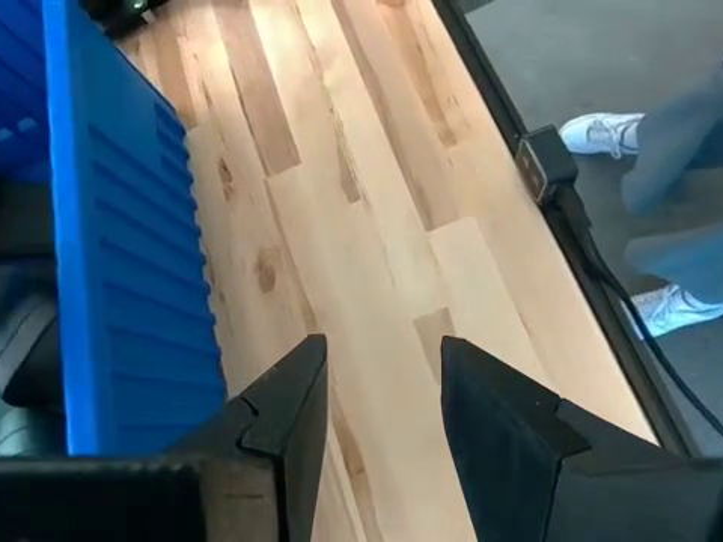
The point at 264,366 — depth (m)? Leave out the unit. 0.441
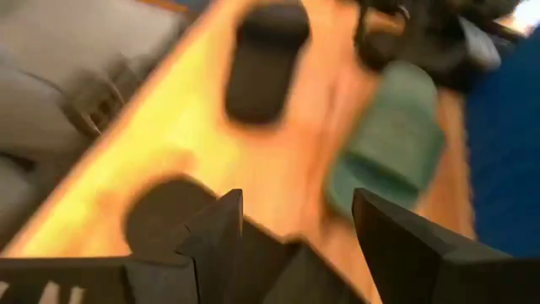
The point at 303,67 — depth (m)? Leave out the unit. 0.412
